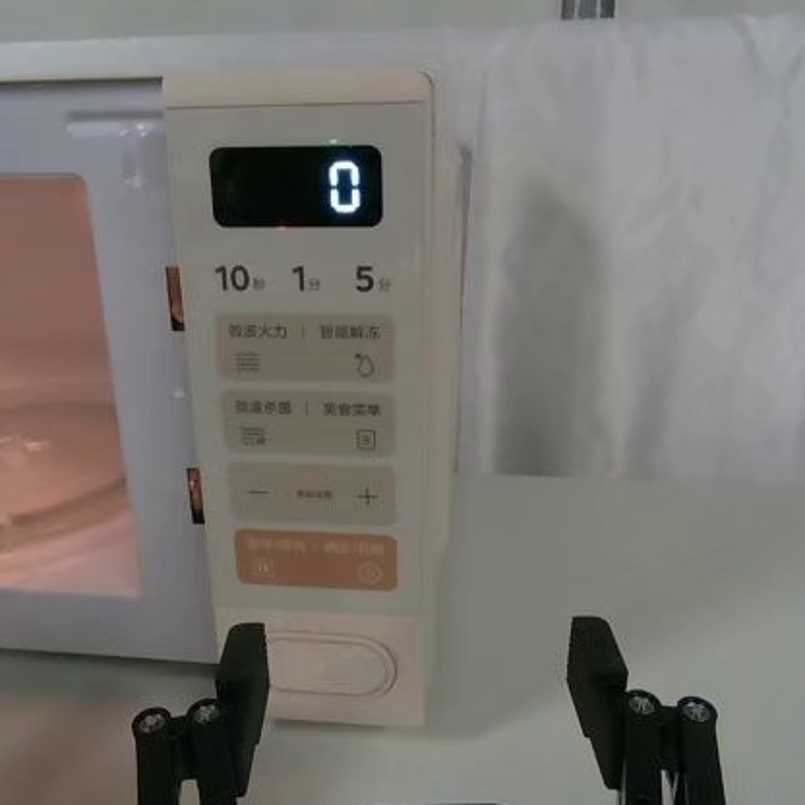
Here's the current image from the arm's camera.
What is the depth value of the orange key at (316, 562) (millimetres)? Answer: Looks like 274 millimetres.
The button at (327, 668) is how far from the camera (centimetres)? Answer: The camera is 29.1 centimetres from the button at (327, 668).
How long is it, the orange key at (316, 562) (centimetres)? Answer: 5.8 centimetres.
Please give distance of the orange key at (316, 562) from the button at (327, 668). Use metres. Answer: roughly 0.047 metres
